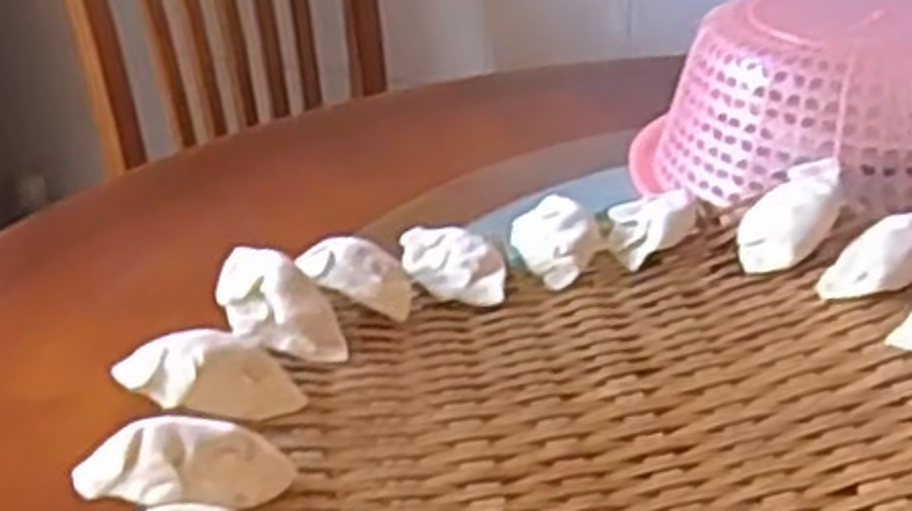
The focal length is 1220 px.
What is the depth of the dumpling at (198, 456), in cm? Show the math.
Opposite edges: (75, 466), (296, 475)
True span ≈ 8.3 cm
Span in the image = √((296 - 75)² + (475 - 466)²) = 221 px
Depth = focal length × true span / span in the image = 1220 × 8.3 / 221 = 45.8 cm
